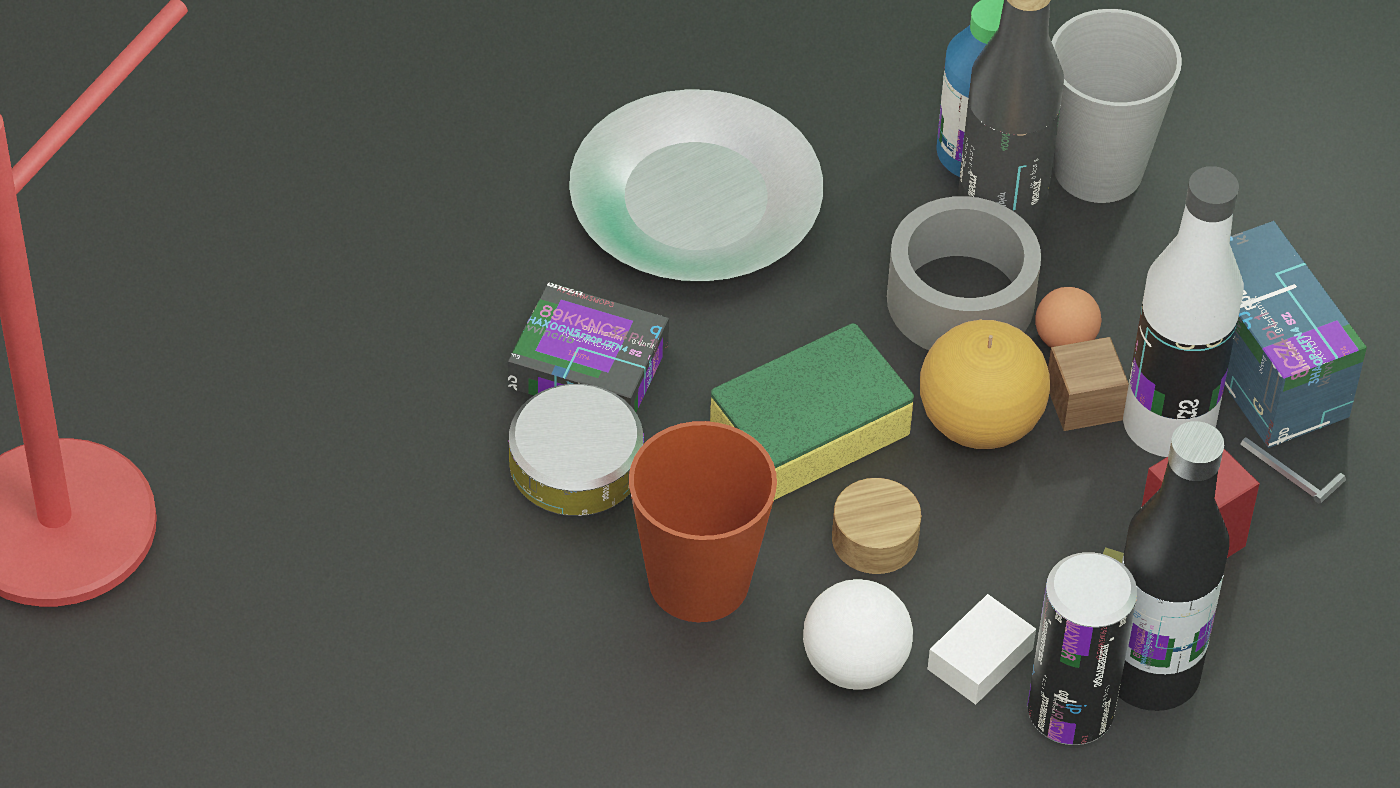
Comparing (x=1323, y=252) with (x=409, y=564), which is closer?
(x=409, y=564)

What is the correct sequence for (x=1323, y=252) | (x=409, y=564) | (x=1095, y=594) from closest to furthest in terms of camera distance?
1. (x=1095, y=594)
2. (x=409, y=564)
3. (x=1323, y=252)

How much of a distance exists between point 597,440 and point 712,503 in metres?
0.088

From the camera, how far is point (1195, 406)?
8.153 feet

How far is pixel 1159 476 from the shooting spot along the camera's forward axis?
95.67 inches

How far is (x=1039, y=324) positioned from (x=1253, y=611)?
0.243 meters

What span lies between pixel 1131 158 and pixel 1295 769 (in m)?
0.457

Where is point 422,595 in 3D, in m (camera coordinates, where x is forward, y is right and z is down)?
(2.446, -0.172, 0.125)

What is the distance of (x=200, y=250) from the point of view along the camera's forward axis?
261.4cm

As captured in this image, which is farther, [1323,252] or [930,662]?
[1323,252]

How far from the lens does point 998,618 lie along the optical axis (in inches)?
95.20

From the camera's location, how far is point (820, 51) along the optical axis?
273.7cm

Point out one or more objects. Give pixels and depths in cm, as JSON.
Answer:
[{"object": "plate", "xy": [696, 185], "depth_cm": 265.3}, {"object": "sponge", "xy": [818, 406], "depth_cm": 249.3}]

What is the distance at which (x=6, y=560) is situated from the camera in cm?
243.8

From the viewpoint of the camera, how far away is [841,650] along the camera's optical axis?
2.364m

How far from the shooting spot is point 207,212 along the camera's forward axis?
2.635 meters

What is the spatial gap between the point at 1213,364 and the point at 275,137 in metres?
0.666

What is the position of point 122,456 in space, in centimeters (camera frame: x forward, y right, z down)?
(249.1, -36.5, 4.0)
